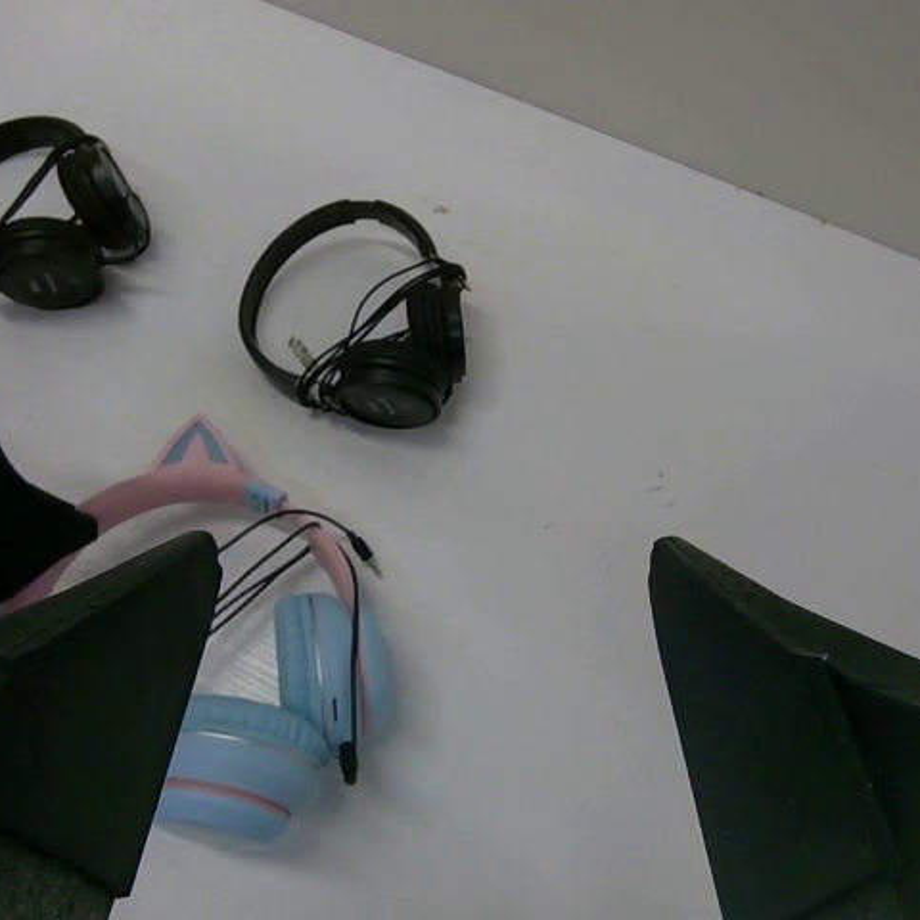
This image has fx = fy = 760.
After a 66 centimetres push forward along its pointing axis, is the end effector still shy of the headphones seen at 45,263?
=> no
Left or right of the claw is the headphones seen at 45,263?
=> left
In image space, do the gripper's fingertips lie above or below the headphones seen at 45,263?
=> below
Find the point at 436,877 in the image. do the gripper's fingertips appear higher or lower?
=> higher
